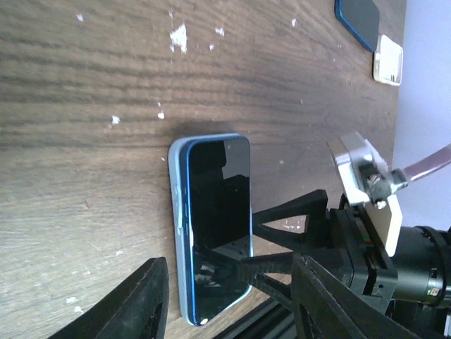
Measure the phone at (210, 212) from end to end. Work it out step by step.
Real span ≈ 14.8 cm
Edges: (208, 135), (213, 317)
Span in pixels = √((213 - 208)² + (317 - 135)²) = 182 px
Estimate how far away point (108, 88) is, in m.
0.17
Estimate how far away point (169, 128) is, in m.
0.20
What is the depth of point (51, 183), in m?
0.15
